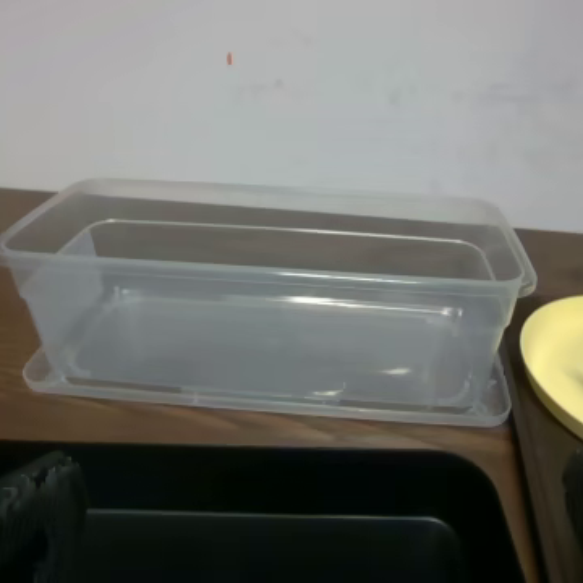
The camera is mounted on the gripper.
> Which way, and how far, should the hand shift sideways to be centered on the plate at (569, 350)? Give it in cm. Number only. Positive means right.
+18.5
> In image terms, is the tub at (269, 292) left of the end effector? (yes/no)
yes
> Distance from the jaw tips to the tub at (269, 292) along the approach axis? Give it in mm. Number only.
208
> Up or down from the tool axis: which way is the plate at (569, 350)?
down
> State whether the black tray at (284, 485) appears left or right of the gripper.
left
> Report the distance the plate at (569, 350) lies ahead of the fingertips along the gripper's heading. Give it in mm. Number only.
263
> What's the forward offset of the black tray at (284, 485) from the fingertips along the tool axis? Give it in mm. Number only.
126
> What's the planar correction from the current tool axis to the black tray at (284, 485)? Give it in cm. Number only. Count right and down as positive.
-1.9, +13.3
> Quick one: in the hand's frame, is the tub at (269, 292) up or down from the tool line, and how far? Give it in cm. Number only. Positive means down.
+6.5
